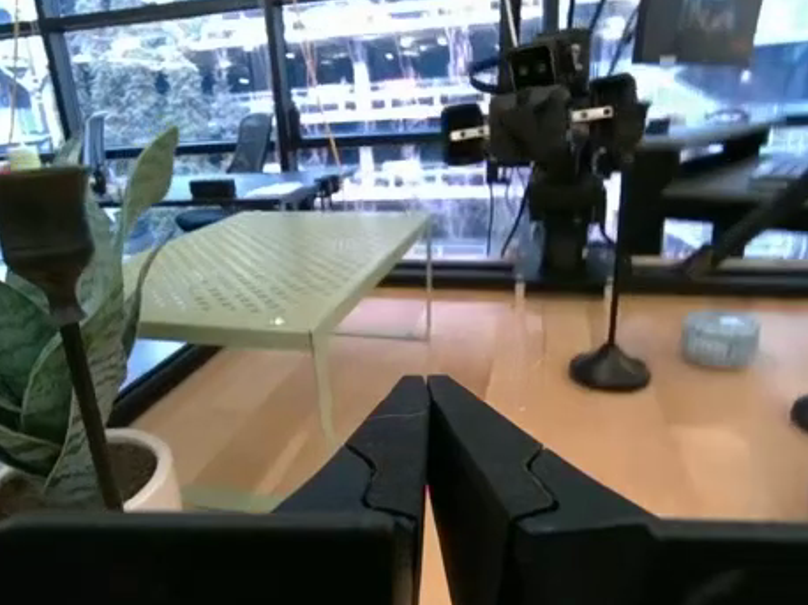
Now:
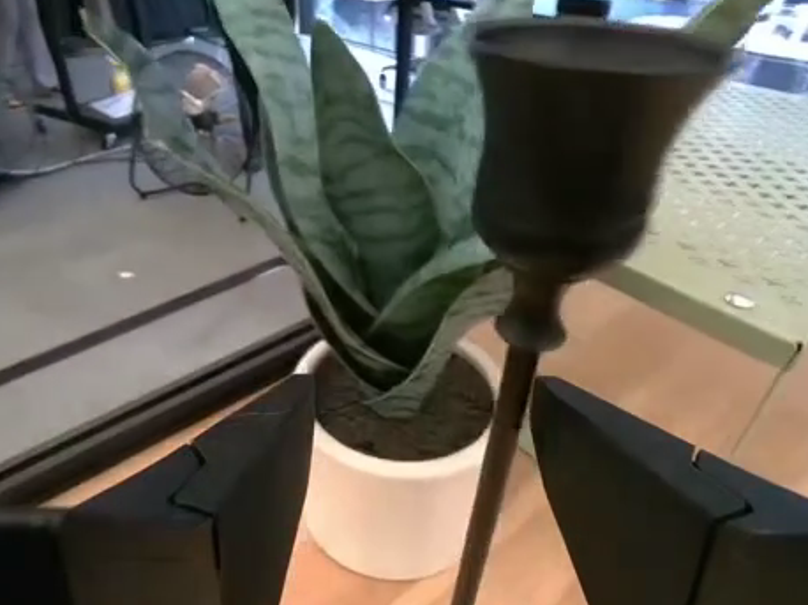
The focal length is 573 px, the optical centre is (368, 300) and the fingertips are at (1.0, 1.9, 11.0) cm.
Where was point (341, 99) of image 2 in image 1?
out of view
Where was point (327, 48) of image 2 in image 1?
out of view
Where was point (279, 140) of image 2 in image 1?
out of view
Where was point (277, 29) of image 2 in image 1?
out of view
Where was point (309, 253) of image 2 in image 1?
out of view
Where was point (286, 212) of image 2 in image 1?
out of view
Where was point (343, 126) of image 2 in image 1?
out of view
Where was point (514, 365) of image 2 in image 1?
[73, 338]
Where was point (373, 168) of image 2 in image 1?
out of view
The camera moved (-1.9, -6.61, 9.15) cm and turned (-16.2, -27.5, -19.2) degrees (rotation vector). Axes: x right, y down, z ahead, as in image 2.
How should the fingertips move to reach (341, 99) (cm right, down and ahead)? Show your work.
Same point in image 1: out of view, so can't triangulate
Depth ≈ 16.6 cm
Right of the camera = (x − centre x) × depth ÷ focal length = (341 − 368) × 16.6 ÷ 573 = -0.8 cm
Down from the camera = (y − centre y) × depth ÷ focal length = (99 − 300) × 16.6 ÷ 573 = -5.8 cm
From the fingertips = (right, down, depth) − fingertips = (-0.8, -5.8, 16.6) − (1.0, 1.9, 11.0) = (-1.8, -7.7, 5.6) cm
If I closed now, would that point be between the fingertips? no
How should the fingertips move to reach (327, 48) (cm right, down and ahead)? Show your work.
Same point in image 1: out of view, so can't triangulate
Depth ≈ 15.5 cm
Right of the camera = (x − centre x) × depth ÷ focal length = (327 − 368) × 15.5 ÷ 573 = -1.1 cm
Down from the camera = (y − centre y) × depth ÷ focal length = (48 − 300) × 15.5 ÷ 573 = -6.8 cm
From the fingertips = (right, down, depth) − fingertips = (-1.1, -6.8, 15.5) − (1.0, 1.9, 11.0) = (-2.1, -8.7, 4.5) cm
If I closed now, would that point be between the fingertips? no
